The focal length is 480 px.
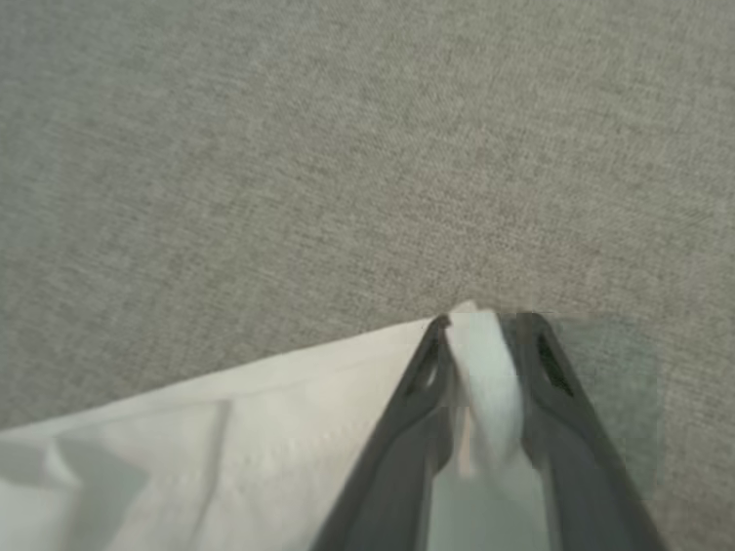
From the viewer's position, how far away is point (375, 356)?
9.9 centimetres

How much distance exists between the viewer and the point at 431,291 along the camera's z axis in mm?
101

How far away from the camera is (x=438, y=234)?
0.104m

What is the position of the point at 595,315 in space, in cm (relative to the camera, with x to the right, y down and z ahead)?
(4.6, 0.8, 9.1)

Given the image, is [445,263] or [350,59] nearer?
[445,263]

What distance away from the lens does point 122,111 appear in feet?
0.442

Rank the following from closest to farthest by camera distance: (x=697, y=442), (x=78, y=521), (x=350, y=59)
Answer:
(x=697, y=442), (x=78, y=521), (x=350, y=59)

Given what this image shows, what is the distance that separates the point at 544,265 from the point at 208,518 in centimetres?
8.2

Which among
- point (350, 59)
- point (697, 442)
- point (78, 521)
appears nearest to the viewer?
point (697, 442)

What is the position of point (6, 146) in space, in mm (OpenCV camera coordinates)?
(-92, -33, 142)

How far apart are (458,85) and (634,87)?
4.1 centimetres

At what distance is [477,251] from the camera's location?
0.101 meters

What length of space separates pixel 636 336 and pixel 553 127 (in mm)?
50

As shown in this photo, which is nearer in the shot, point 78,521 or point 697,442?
point 697,442

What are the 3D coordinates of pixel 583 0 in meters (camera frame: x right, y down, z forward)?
(0.054, -0.070, 0.114)

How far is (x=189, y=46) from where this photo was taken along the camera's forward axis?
136 millimetres

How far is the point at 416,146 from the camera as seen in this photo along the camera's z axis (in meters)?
0.111

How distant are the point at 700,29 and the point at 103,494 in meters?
0.167

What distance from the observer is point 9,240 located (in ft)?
0.437

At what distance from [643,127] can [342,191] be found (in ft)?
0.229

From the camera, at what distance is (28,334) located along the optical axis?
125mm

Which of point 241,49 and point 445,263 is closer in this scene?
point 445,263

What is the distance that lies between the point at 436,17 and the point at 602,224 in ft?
0.224
